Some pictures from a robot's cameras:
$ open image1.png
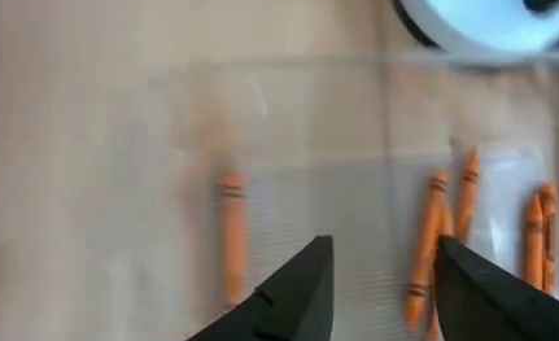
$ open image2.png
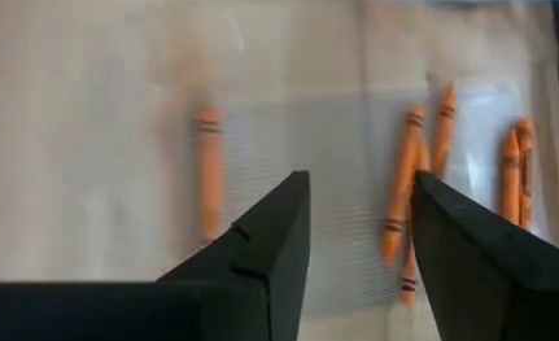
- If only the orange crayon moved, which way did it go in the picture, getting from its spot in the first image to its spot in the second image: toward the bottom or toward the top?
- toward the top
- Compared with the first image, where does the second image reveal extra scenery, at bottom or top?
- bottom
